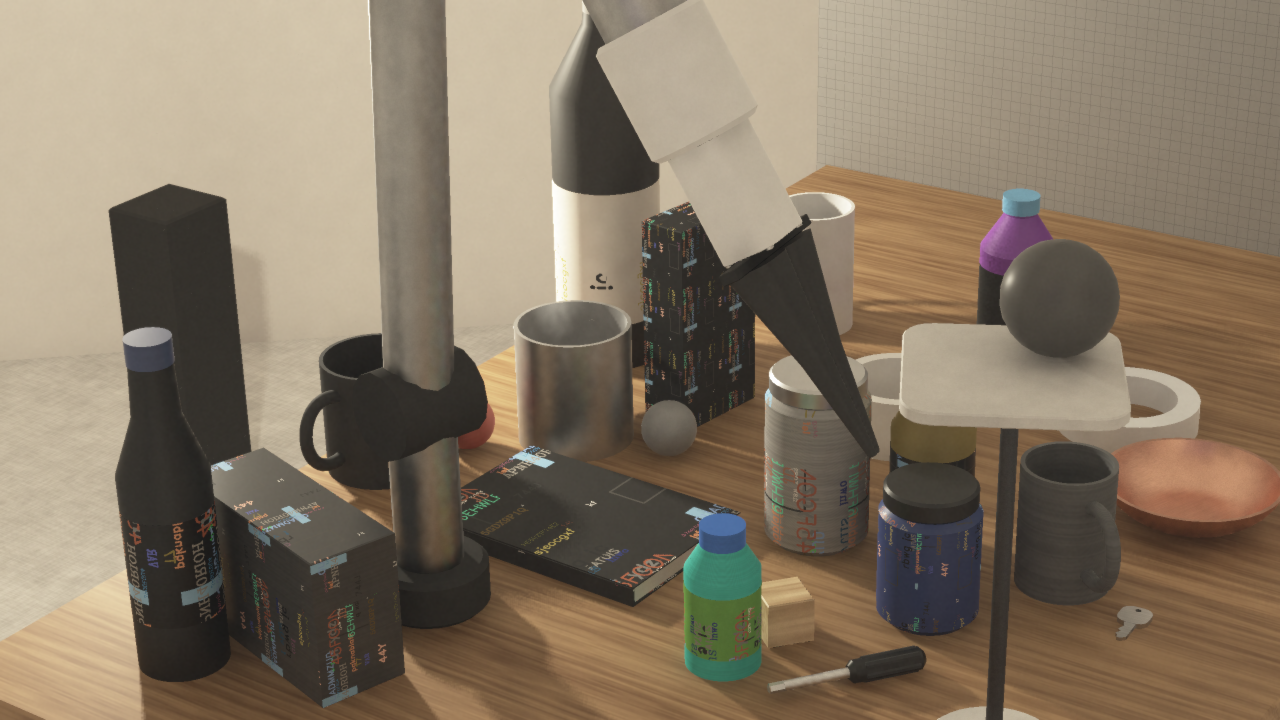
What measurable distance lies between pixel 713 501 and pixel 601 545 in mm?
122

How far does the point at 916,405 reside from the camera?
1254 mm

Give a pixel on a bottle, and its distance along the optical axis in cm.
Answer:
[168, 523], 144.7 cm

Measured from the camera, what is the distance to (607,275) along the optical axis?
188.2cm

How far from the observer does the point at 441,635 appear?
5.054 ft

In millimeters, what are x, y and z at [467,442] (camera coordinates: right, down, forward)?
(-132, 63, 1772)

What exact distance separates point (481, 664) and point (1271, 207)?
3.163 ft

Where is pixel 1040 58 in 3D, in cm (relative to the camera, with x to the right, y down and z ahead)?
(37.8, -28.5, 218.2)

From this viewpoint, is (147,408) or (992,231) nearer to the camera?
(147,408)

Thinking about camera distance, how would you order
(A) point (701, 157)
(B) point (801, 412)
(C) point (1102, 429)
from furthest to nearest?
(B) point (801, 412) > (C) point (1102, 429) > (A) point (701, 157)

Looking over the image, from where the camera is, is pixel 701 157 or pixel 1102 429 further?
pixel 1102 429

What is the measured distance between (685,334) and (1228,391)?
44.9 centimetres

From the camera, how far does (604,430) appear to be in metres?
1.763

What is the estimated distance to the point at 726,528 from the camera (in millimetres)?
1459

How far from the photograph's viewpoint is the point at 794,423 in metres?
1.583

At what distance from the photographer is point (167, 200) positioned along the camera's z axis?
342.1 centimetres

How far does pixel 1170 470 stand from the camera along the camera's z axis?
1710 mm

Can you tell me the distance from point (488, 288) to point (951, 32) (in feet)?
6.620
